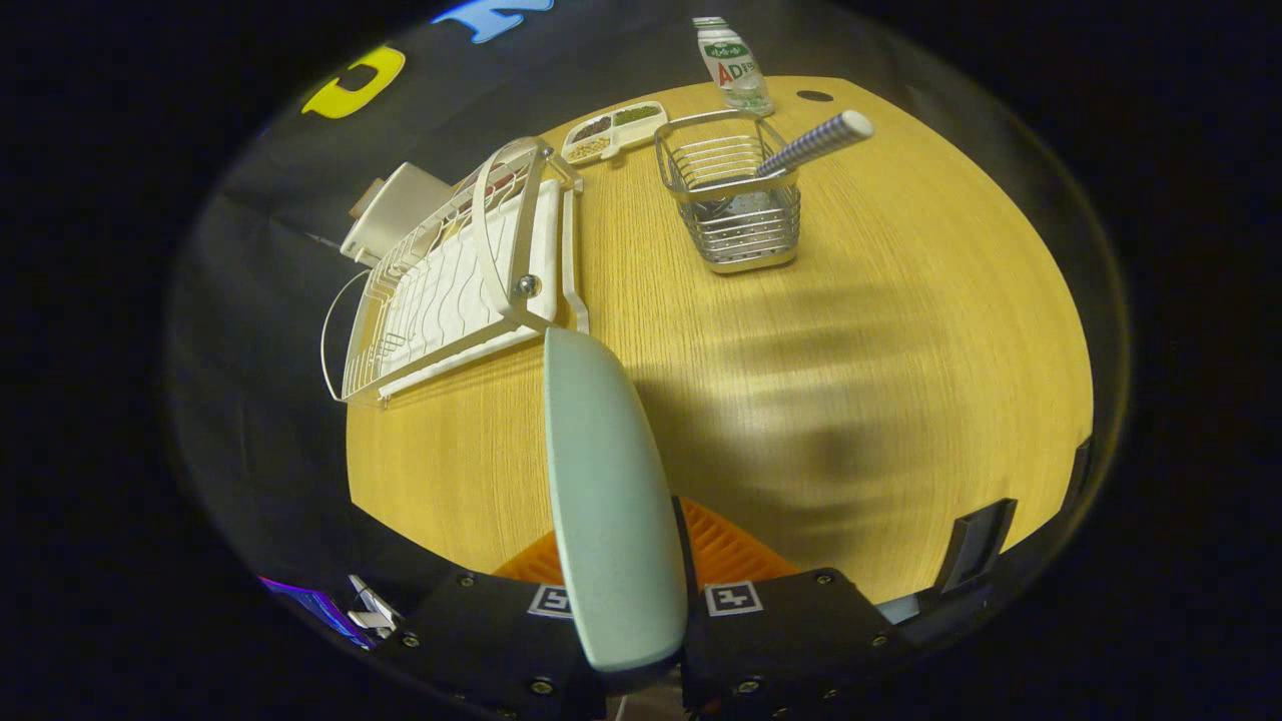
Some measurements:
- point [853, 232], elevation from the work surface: 0.0 cm
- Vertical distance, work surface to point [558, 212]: 2.7 cm
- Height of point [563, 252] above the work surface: 2.1 cm
